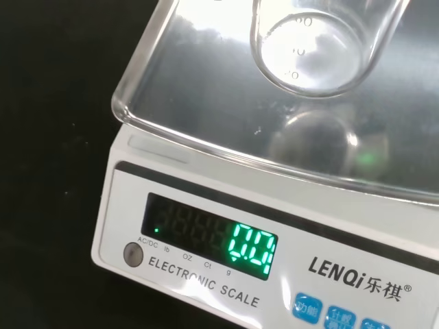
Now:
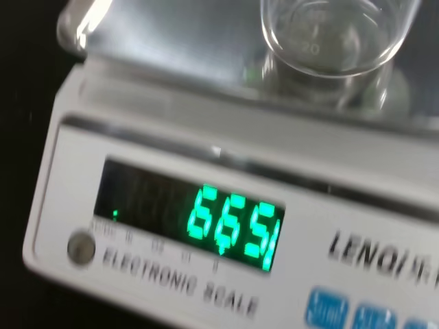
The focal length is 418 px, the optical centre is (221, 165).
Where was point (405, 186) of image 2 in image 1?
[365, 227]
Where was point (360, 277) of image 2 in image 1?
[331, 288]
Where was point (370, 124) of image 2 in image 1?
[340, 182]
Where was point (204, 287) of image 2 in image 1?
[220, 287]
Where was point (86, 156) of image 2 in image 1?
[134, 189]
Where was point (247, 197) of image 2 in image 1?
[251, 226]
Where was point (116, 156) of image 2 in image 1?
[156, 190]
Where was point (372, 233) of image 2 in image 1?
[340, 260]
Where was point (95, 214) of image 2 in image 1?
[142, 231]
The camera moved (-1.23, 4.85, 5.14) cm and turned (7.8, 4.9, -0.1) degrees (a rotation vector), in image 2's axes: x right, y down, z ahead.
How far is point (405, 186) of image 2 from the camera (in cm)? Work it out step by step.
Match in image 1: (365, 227)
Lens distortion: small
Corrected for the turn = (365, 227) rotated by (-7.8, -4.9, 0.1) degrees = (329, 285)
Parallax in y = 285 - 186 = 99 px
Pixels from centre = 285 - 165 = 120 px
Depth = (focal length · move down - pixels from centre · move ahead) / parallax = (418 · 4.85 - 120 · 5.14) / 99 = (2027.3 - 616.8) / 99 = 1410.5 / 99 = 14.2 cm
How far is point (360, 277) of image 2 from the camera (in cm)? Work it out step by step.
Match in image 1: (331, 288)
Lens distortion: small
Corrected for the turn = (331, 288) rotated by (-7.8, -4.9, 0.1) degrees = (298, 350)
Parallax in y = 350 - 277 = 73 px
Pixels from centre = 350 - 165 = 185 px
Depth = (focal length · move down - pixels from centre · move ahead) / parallax = (418 · 4.85 - 185 · 5.14) / 73 = (2027.3 - 950.9) / 73 = 1076.4 / 73 = 14.7 cm
